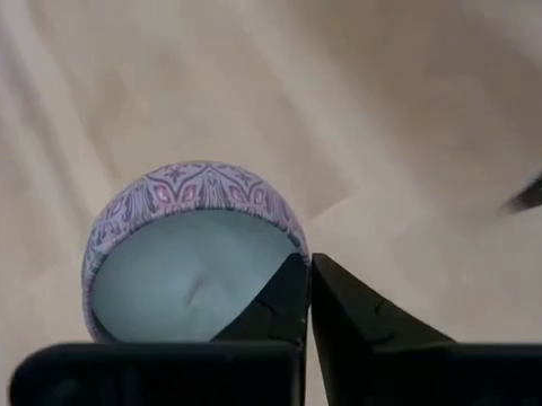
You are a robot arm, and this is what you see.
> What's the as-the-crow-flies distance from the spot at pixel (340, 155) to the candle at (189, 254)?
23.6 cm
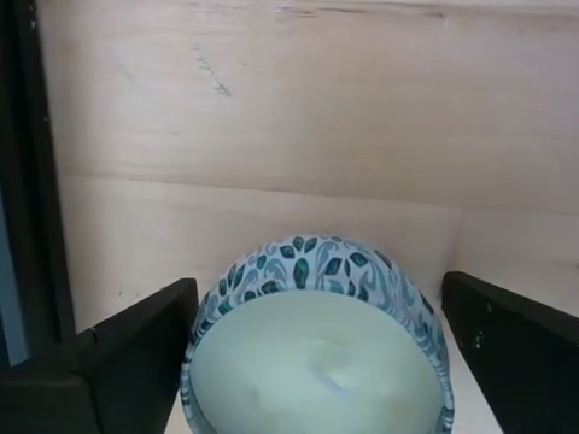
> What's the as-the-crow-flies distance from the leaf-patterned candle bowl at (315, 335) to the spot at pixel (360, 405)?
2.0 cm
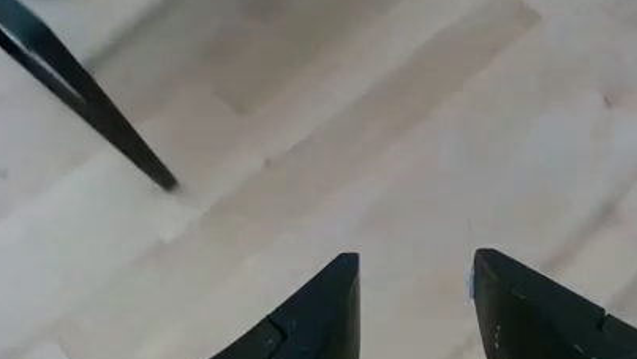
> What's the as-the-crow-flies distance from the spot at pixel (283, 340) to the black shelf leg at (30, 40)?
21.9 cm
